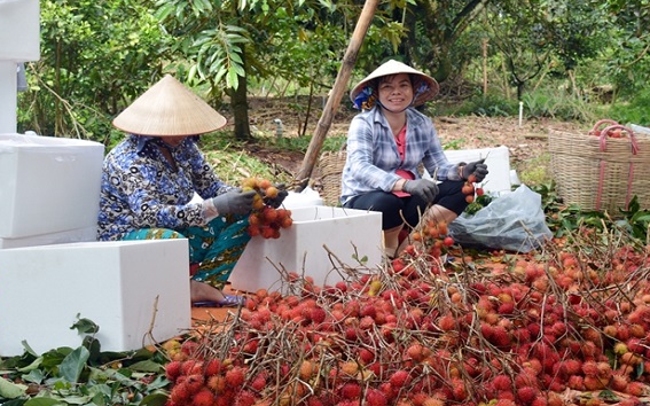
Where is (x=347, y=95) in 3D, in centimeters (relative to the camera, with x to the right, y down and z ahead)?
(26, -121, 997)

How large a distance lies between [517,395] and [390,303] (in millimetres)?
508

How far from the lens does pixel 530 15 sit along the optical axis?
10.2m

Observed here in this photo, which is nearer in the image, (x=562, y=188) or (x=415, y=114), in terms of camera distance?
(x=415, y=114)

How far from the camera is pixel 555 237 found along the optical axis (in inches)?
173

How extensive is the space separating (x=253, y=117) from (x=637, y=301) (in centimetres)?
635

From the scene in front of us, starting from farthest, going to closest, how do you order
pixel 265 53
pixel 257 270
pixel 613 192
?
pixel 265 53, pixel 613 192, pixel 257 270

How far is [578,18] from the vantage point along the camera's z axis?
374 inches

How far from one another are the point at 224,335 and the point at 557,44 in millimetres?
8949

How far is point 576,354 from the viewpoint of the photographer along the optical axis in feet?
8.02

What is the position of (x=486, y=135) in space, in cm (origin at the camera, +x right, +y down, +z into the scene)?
(146, -61, 794)

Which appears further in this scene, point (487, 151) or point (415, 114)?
point (487, 151)

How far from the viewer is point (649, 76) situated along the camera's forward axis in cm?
917

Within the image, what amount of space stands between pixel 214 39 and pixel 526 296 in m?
3.26

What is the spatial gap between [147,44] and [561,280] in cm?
359

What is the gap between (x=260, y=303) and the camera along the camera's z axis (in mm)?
2797

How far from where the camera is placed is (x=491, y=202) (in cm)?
474

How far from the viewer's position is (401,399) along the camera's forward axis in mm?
2044

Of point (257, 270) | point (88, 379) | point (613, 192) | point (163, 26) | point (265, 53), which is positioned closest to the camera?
point (88, 379)

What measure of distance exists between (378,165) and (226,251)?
35.3 inches

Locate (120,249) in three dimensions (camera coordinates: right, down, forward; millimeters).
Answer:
(-560, 127, 2458)

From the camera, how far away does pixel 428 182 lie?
354cm

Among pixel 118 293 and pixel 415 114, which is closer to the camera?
pixel 118 293
